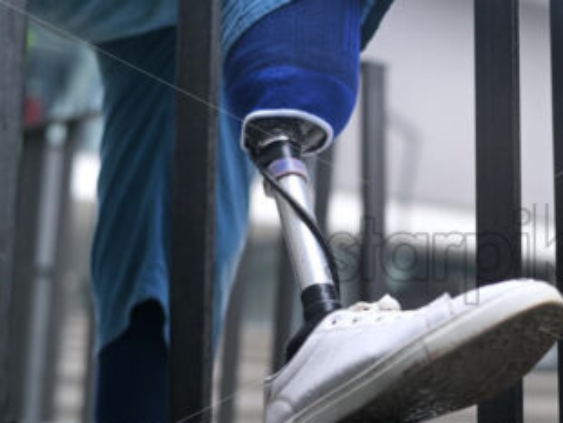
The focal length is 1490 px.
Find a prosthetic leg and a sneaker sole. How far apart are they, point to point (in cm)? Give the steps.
Prosthetic leg: at (296, 206), depth ≈ 125.9 cm
Sneaker sole: at (427, 378), depth ≈ 117.7 cm
Gap across the image ≈ 17.9 cm
Depth gap = 125.9 − 117.7 = 8.2 cm
Total distance = √(gap across the image² + depth gap²) = √(17.9² + 8.2²) = 19.7 cm
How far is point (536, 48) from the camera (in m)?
1.584
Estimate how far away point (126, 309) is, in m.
1.604
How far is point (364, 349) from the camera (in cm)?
117.9
